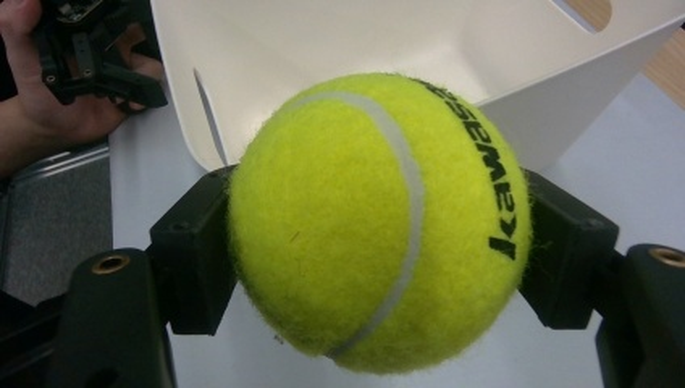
> Which one is more in the foreground, the spot at (x=504, y=262) or the spot at (x=46, y=249)?
1: the spot at (x=504, y=262) 2: the spot at (x=46, y=249)
1
> How distant is the spot at (x=435, y=327) from the spot at (x=57, y=84)?
1: 156 mm 2: 921 mm 3: 510 mm 4: 282 mm
4
> Give me the depth of the spot at (x=257, y=52).
1: 285 mm 2: 139 mm
1
> What's the 3D distance the spot at (x=504, y=262) to the spot at (x=257, y=52)?
1: 271 mm 2: 592 mm 3: 124 mm
1
> Which object, the spot at (x=680, y=146) or the spot at (x=435, y=327), has more distance to the camera?
1: the spot at (x=435, y=327) 2: the spot at (x=680, y=146)
2
